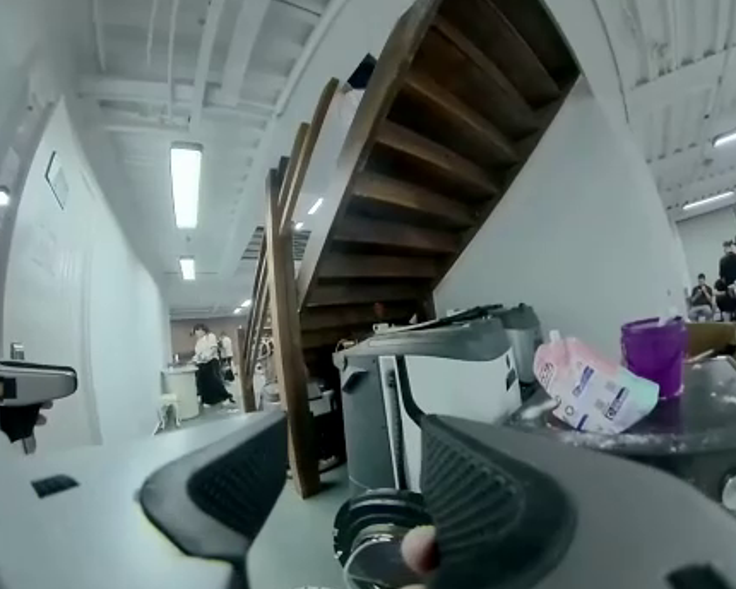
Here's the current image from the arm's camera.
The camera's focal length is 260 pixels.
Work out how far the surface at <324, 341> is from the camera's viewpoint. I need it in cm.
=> Maybe 209.2 cm.
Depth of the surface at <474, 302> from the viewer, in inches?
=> Depth: 77.1 in.
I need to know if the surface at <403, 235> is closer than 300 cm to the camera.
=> Yep
